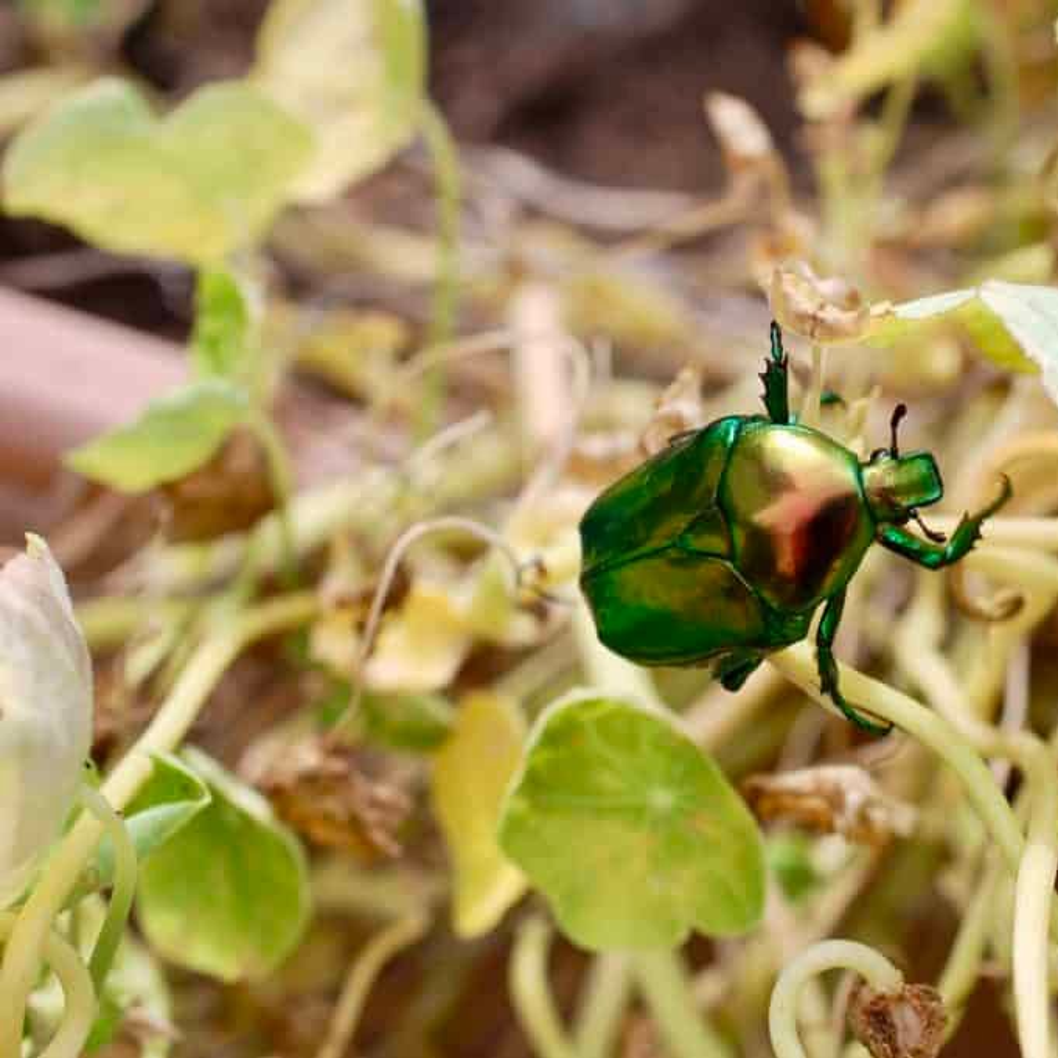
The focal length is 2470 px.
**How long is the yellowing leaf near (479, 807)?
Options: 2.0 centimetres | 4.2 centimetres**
2.0 centimetres

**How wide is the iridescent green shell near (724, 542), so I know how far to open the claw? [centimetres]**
1.5 centimetres.

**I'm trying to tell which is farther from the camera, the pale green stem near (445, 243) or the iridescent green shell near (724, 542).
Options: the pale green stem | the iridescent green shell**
the pale green stem

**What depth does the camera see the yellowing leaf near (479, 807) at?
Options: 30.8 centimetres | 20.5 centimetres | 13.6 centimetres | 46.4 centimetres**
20.5 centimetres

